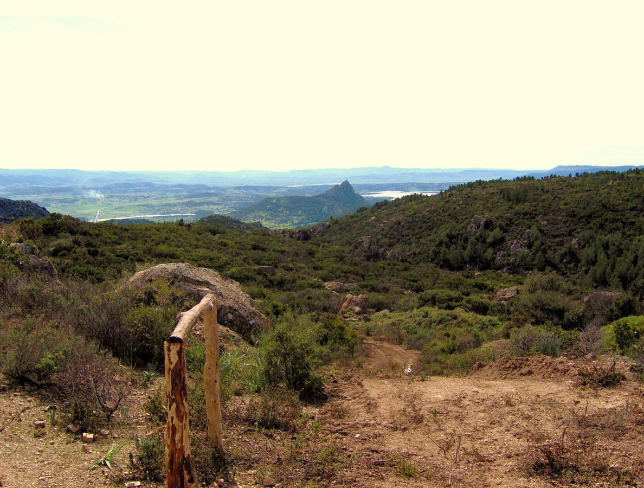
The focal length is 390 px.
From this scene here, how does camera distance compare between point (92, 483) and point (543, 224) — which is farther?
point (543, 224)

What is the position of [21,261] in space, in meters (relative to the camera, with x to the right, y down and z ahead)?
(-8.55, 0.50, 11.23)

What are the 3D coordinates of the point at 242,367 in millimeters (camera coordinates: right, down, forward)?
(-1293, 2016, 6426)

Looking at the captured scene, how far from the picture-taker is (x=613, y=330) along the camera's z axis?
28.1 ft

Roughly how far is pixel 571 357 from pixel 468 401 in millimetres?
2956

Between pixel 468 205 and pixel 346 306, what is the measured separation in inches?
1351

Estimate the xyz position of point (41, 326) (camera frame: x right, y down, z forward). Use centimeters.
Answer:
(-415, 122, 584)

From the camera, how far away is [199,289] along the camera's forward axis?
9.28 m

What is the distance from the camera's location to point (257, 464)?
3.97m

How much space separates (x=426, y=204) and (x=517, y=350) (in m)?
45.2

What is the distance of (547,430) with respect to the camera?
15.3 feet

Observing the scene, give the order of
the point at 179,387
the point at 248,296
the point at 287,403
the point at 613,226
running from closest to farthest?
the point at 179,387, the point at 287,403, the point at 248,296, the point at 613,226

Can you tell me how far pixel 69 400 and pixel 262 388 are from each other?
2.48m

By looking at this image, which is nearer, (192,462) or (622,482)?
(192,462)

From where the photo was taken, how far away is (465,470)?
13.0 feet

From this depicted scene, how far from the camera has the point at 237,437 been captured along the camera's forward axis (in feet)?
14.6

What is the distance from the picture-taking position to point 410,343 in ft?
40.7

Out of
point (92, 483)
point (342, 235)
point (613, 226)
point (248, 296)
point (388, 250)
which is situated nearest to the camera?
point (92, 483)

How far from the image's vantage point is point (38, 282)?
7961mm

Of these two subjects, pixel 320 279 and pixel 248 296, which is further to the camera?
pixel 320 279

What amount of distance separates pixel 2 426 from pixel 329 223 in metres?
54.4

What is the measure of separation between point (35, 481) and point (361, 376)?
18.2 ft

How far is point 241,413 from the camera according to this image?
495cm
